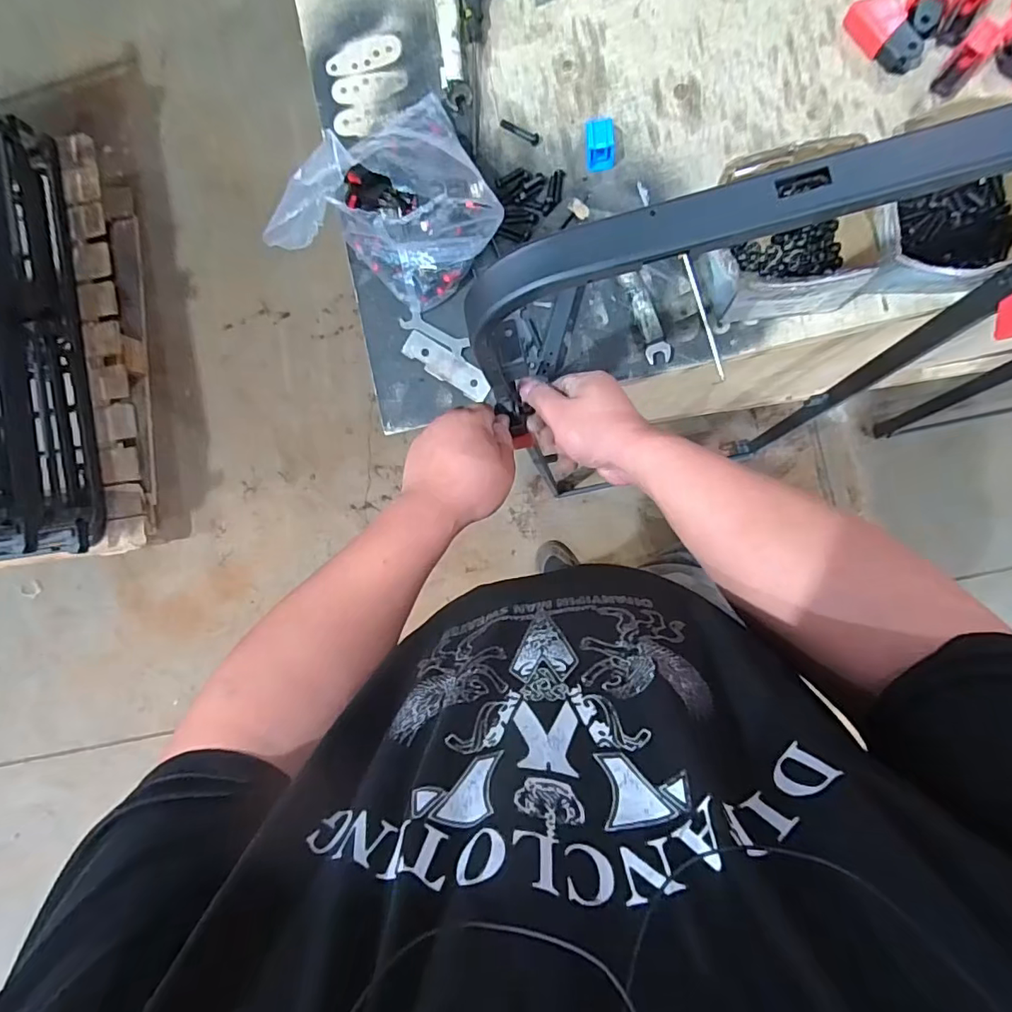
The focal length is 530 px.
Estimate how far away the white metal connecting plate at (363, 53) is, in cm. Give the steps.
Opposite edges: (325, 65), (402, 45)
Physical span ≈ 9.8 cm
Apparent span = √((402 - 325)² + (65 - 45)²) = 80 px
Distance from the camera = focal length · physical span / apparent span = 530 · 9.8 / 80 = 64.9 cm
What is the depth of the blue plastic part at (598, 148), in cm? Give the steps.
Opposite edges: (600, 117), (602, 172)
Physical span ≈ 6.2 cm
Apparent span = √((602 - 600)² + (172 - 117)²) = 55 px
Distance from the camera = focal length · physical span / apparent span = 530 · 6.2 / 55 = 59.7 cm
